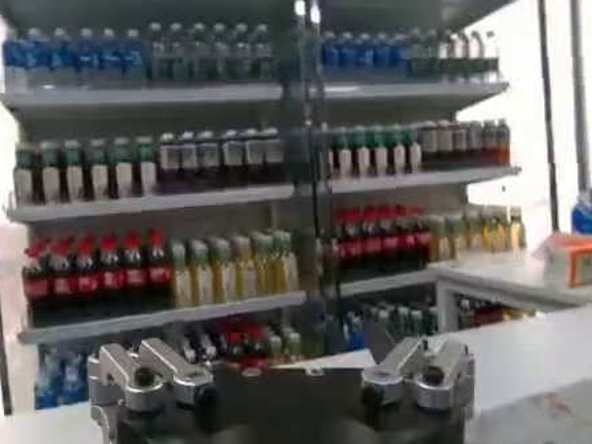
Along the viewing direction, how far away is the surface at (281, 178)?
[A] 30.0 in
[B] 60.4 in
B
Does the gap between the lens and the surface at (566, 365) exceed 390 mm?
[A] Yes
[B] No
A
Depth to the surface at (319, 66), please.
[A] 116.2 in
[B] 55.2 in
B
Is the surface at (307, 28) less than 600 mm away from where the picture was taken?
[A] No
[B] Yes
A
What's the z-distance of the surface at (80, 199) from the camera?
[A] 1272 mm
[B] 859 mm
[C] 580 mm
A
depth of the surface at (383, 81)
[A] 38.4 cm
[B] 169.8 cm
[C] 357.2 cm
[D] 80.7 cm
B
